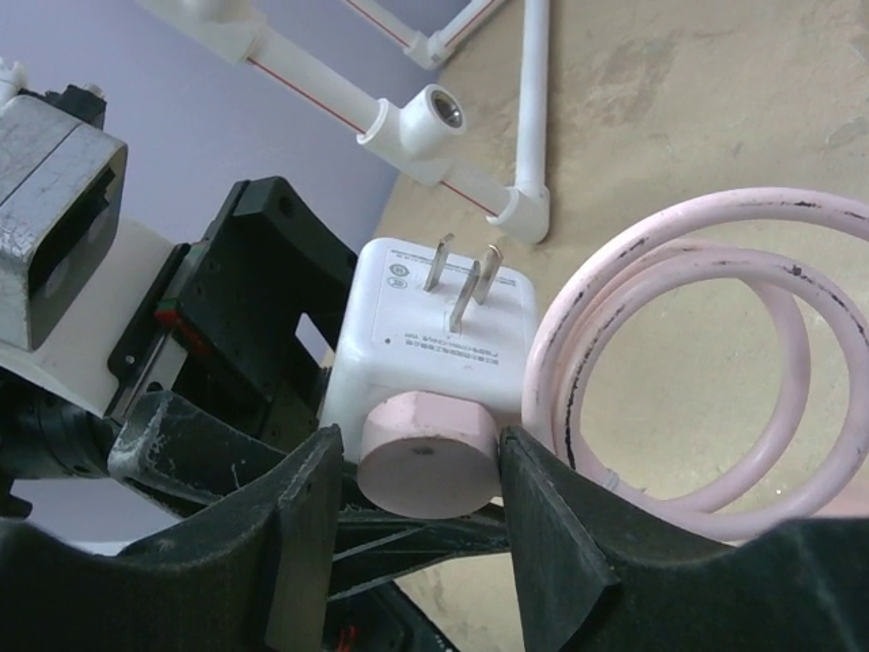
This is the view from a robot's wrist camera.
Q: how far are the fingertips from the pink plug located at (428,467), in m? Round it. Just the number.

0.01

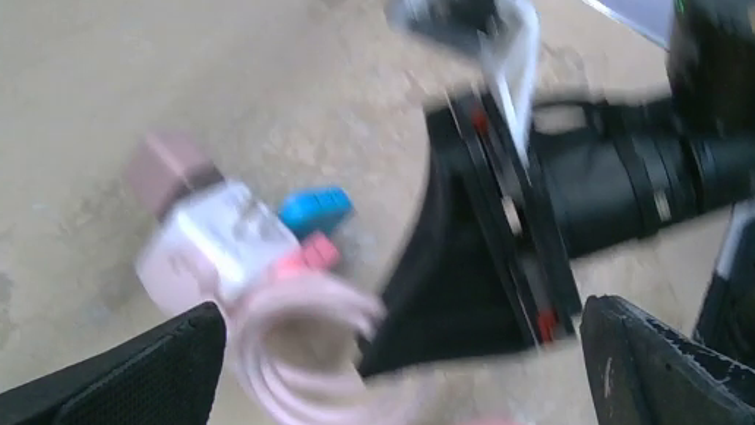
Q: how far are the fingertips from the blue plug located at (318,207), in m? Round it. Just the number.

0.24

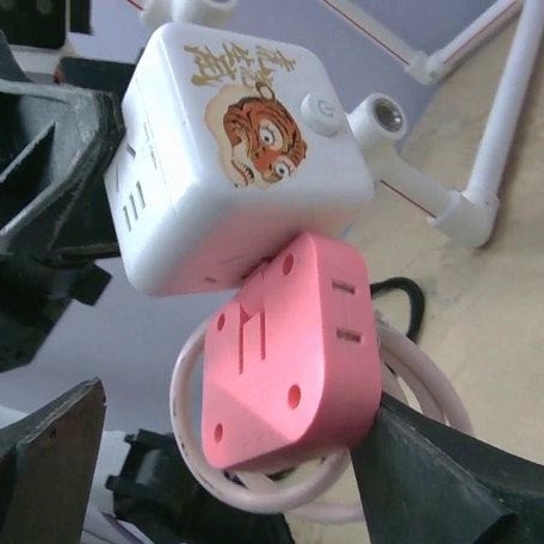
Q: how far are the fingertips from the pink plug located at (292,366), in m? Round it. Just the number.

0.03

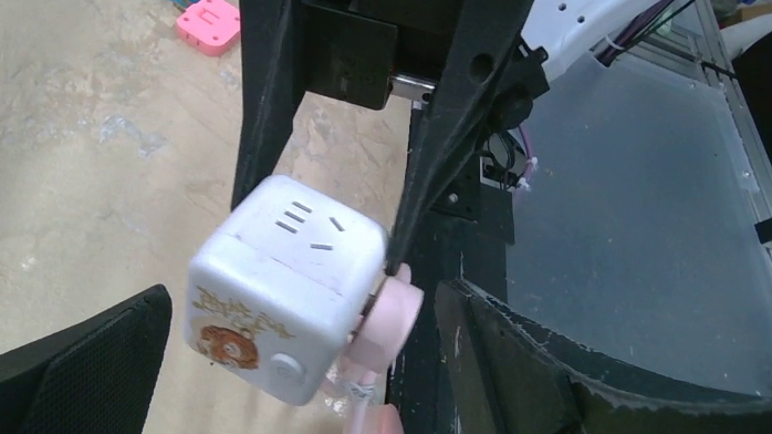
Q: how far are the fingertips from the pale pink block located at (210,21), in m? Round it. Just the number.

0.43

